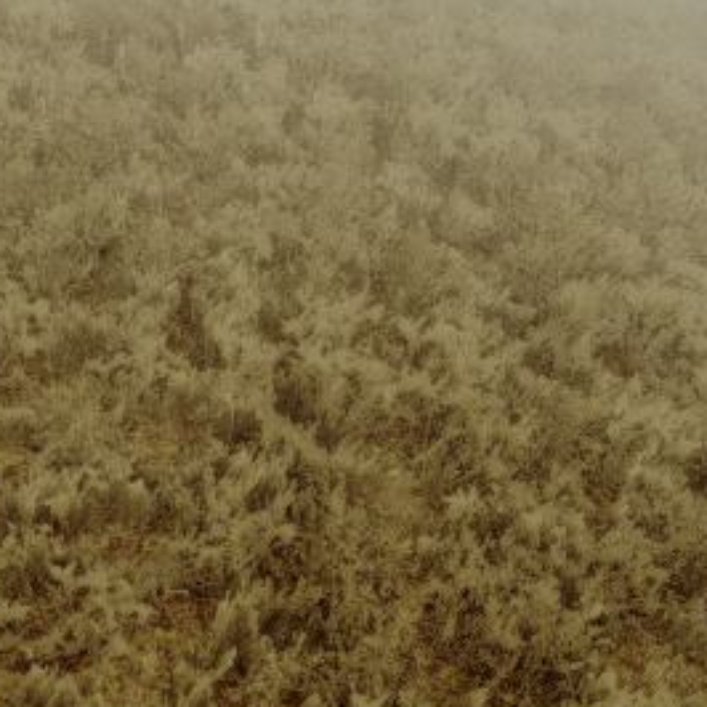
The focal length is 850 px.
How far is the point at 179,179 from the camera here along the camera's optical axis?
5.88 metres

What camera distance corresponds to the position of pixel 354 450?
4.56m

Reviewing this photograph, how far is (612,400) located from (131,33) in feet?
15.9

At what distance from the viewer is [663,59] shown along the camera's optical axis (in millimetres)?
10712

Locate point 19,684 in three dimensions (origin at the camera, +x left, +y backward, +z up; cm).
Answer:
(126, -347, -126)

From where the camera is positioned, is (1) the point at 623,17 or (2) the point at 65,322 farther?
(1) the point at 623,17

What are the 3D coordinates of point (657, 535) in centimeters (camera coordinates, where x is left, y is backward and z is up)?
(-171, -466, -101)

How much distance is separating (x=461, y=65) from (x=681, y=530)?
21.9 feet

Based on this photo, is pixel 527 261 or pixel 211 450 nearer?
pixel 211 450

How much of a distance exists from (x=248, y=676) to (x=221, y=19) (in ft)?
20.0

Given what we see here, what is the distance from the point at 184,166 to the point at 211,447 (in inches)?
111

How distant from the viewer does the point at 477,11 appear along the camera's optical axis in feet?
32.9

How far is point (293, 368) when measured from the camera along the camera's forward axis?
4.81 metres

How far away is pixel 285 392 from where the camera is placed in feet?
16.1

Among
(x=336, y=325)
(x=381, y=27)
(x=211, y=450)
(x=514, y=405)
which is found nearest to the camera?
(x=211, y=450)

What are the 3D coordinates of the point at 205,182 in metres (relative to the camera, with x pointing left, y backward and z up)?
(1.06, -6.32, 1.27)

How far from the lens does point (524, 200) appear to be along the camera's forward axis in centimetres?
747

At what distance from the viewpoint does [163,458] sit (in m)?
4.44

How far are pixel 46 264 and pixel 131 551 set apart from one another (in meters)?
1.59

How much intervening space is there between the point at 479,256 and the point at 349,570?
3234 millimetres

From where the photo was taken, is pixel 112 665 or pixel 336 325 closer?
pixel 112 665

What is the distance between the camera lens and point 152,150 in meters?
6.24

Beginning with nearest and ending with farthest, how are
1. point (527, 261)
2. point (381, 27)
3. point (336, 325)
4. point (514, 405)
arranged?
point (336, 325)
point (514, 405)
point (527, 261)
point (381, 27)
